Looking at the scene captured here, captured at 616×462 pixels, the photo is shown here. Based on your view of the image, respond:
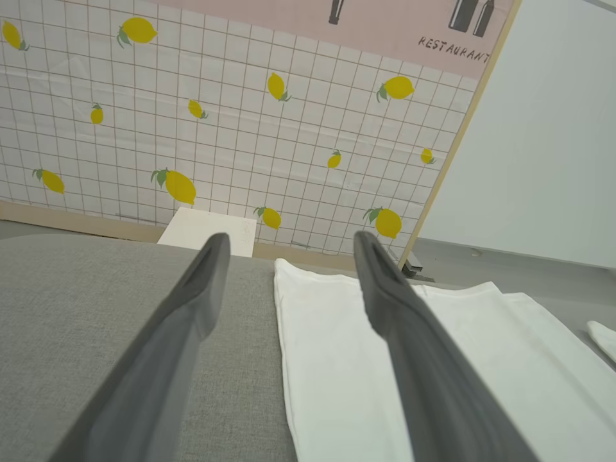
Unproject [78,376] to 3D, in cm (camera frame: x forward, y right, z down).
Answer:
(21.1, -16.4, 10.5)

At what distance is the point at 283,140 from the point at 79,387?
0.69 meters

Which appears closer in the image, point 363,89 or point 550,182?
point 363,89

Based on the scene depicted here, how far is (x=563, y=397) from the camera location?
304 mm

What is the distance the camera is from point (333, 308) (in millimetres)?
337

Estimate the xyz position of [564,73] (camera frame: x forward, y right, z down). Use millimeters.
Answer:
(936, 746, -459)

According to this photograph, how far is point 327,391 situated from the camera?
0.25 metres

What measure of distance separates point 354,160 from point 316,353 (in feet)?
2.11

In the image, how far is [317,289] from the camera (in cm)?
35.9

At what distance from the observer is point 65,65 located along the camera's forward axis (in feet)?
2.12

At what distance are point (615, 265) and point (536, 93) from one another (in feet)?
2.94

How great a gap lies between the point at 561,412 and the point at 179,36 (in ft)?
2.79

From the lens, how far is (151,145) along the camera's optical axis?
0.76m

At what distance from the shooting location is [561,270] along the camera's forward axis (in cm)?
138.6

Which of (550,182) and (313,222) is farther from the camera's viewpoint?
(550,182)

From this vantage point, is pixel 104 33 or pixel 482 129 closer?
pixel 104 33

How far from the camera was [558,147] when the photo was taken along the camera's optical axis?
1059mm

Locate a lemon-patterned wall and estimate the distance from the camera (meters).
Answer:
[190, 129], 0.754 meters
